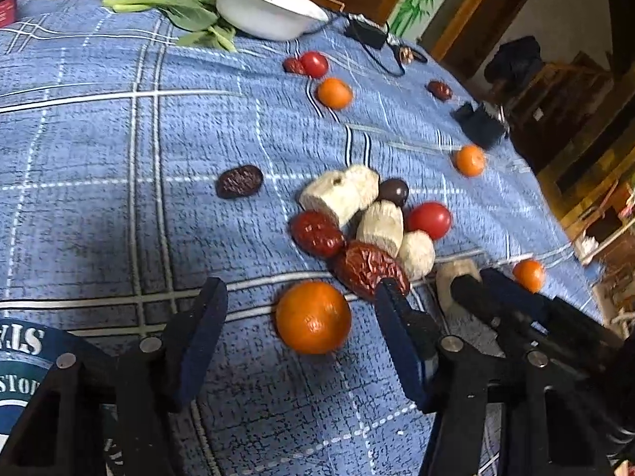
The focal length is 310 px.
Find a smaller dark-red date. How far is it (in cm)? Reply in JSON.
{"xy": [315, 235], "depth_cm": 15.9}
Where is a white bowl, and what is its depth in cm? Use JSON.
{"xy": [259, 7], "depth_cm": 26.6}
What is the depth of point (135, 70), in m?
0.20
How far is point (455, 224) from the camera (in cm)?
23.8
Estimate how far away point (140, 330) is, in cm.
10.9
